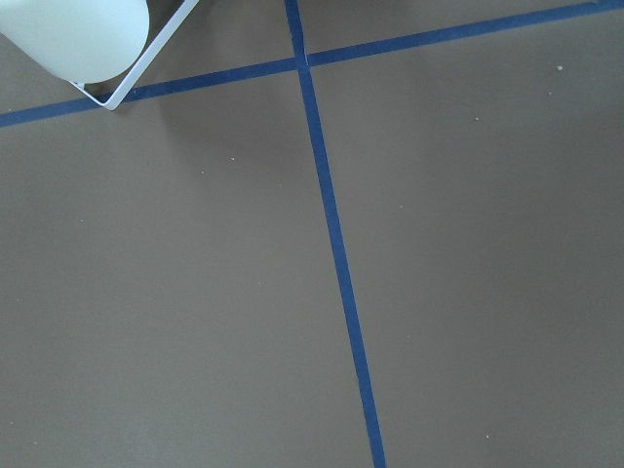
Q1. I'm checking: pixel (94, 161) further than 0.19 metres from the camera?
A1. Yes

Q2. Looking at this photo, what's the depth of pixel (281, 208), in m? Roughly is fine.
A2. 0.35 metres

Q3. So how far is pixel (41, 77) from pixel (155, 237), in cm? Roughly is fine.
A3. 15 centimetres

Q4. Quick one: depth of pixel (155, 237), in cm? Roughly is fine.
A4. 35 centimetres

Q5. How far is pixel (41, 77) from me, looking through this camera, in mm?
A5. 348 millimetres

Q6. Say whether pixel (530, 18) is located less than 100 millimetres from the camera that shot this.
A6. No

